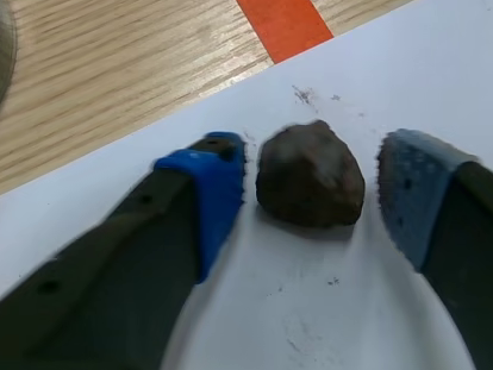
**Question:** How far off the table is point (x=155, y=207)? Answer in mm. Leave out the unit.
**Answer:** 26

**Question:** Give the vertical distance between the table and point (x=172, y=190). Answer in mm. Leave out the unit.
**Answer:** 22

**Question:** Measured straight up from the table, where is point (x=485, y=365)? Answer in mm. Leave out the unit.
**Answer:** 16

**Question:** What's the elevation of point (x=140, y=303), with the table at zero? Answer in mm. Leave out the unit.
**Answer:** 25

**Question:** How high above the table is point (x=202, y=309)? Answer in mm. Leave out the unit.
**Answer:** 0

